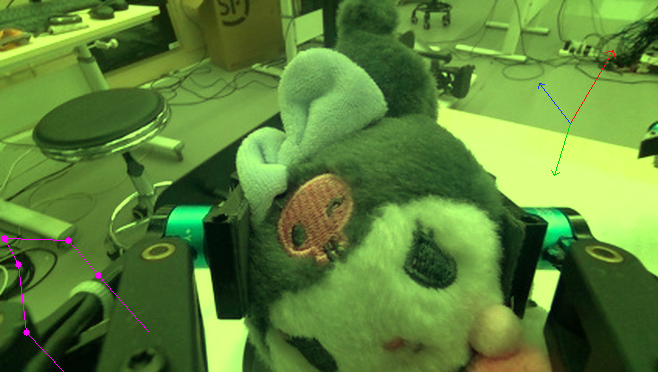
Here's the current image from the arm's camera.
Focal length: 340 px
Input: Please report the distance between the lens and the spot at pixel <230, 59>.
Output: approx. 231 centimetres
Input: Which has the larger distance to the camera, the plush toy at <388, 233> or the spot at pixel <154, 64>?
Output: the spot at pixel <154, 64>
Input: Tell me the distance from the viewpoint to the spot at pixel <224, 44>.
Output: approx. 222 centimetres
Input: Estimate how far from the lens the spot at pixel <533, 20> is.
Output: approx. 284 centimetres
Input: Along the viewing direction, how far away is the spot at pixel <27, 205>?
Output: approx. 135 centimetres
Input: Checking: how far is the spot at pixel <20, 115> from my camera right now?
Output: approx. 128 centimetres
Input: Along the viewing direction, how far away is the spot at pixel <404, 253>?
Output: approx. 7 centimetres
